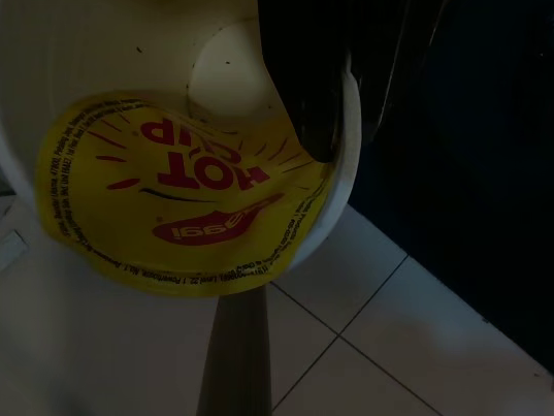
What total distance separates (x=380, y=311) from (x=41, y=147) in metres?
0.650

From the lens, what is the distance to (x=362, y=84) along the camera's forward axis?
0.231 ft

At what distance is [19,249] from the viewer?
2.462 ft

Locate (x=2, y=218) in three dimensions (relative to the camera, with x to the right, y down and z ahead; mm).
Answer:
(-485, 18, 744)

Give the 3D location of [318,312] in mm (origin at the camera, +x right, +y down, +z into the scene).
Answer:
(71, 178, 705)

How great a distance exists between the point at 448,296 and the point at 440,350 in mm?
96

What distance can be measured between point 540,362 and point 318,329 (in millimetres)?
375

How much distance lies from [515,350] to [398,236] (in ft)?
0.906

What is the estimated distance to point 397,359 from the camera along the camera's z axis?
700 millimetres

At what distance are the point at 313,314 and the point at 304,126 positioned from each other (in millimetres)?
661

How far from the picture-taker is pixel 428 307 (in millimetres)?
680

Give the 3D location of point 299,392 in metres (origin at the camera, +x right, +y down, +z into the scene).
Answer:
(0.040, 0.326, 0.726)

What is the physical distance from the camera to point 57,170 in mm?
121

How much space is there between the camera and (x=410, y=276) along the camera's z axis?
67.7 cm

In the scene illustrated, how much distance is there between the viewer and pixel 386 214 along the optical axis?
66.6 cm

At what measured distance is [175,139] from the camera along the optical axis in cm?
15.1

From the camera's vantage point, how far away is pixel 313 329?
0.710 m

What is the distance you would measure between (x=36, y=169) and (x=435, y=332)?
0.695 meters
